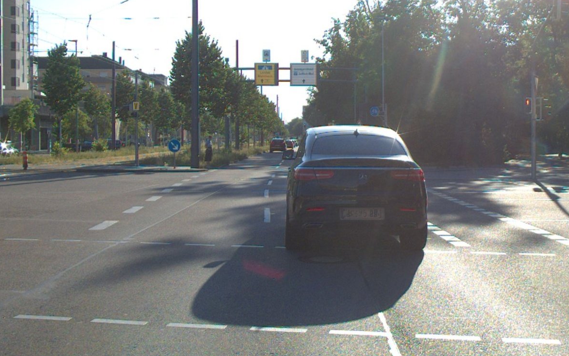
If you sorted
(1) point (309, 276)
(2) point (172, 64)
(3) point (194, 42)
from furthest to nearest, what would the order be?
(2) point (172, 64)
(3) point (194, 42)
(1) point (309, 276)

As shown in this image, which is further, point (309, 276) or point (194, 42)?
point (194, 42)

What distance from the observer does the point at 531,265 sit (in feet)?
31.9

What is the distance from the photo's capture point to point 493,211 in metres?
16.6

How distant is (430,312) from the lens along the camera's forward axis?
731cm

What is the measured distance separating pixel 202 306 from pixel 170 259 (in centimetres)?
293

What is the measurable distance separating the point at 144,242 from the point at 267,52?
164ft

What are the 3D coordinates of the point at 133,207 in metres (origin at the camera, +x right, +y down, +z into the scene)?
(-3.35, 0.61, 17.58)

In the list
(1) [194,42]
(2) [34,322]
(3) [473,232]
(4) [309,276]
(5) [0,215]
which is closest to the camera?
(2) [34,322]

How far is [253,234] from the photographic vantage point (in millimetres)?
12876

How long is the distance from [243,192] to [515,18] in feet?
141

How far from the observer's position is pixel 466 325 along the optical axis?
6.73 meters

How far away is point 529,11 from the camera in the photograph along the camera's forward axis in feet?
198

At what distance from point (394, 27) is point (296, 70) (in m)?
8.73

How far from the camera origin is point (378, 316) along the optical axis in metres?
7.10

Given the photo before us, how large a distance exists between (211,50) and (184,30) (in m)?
2.29

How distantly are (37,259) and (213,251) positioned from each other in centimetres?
229

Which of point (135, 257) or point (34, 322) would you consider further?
point (135, 257)

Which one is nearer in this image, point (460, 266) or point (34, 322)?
point (34, 322)

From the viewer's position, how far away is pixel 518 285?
850 cm

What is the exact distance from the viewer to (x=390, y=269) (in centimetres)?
945

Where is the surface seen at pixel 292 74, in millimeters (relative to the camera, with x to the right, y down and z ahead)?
(636, -7745, 60629)

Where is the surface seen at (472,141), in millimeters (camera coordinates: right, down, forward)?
(10796, -2004, 43932)
